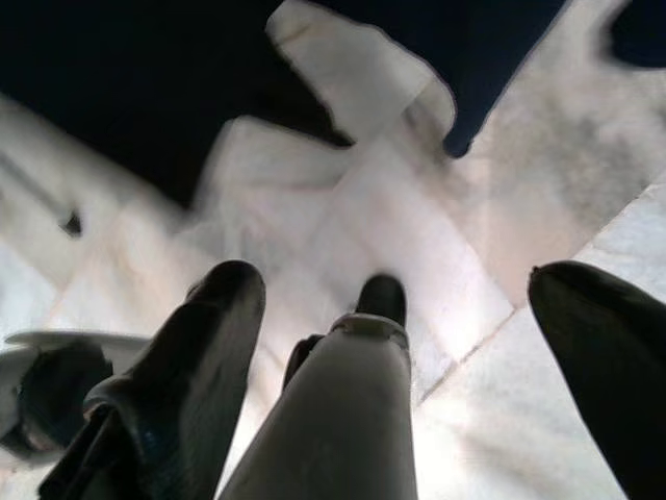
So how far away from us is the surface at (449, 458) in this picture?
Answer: The surface at (449, 458) sits about 61.3cm away.
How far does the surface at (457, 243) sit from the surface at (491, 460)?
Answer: Straight line: 32.1cm.
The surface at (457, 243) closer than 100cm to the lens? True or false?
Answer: true
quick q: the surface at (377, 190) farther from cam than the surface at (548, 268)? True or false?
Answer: true
